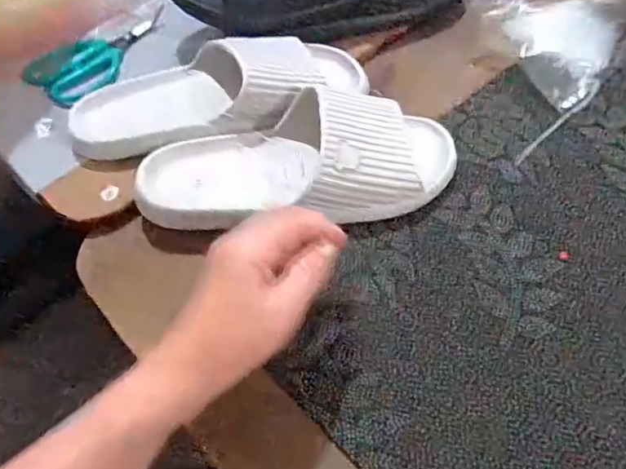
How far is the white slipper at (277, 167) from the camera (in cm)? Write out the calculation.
Edge pixels: (136, 169), (457, 154)
Physical span across the line of sight ≈ 25.5 cm
Span in the image = √((457 - 136)² + (169 - 154)²) = 321 px
Focal length ≈ 590 px
Depth = focal length × physical span / span in the image = 590 × 25.5 / 321 = 46.9 cm
